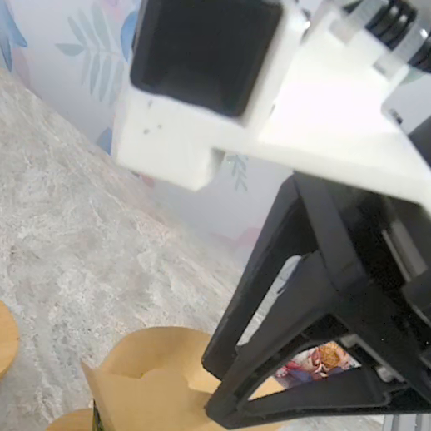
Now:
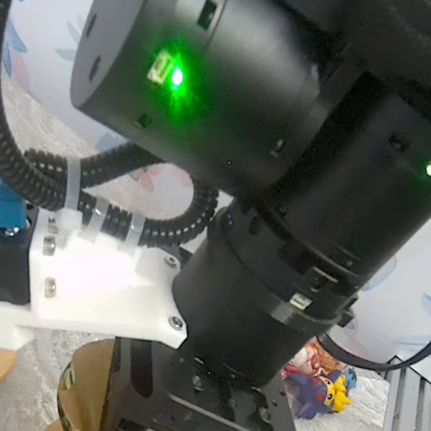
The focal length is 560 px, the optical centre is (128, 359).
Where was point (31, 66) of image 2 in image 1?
[31, 61]
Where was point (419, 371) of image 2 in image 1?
hidden
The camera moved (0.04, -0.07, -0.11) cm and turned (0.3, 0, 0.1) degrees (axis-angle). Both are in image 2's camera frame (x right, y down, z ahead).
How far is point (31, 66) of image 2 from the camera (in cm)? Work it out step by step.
Same point in image 1: (31, 61)
Lens distortion: small, but non-square pixels can throw off triangulation
Depth by eye ~ 78.5 cm
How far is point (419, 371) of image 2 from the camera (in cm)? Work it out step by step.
Same point in image 1: hidden, so can't triangulate
Depth by eye ~ 74.3 cm
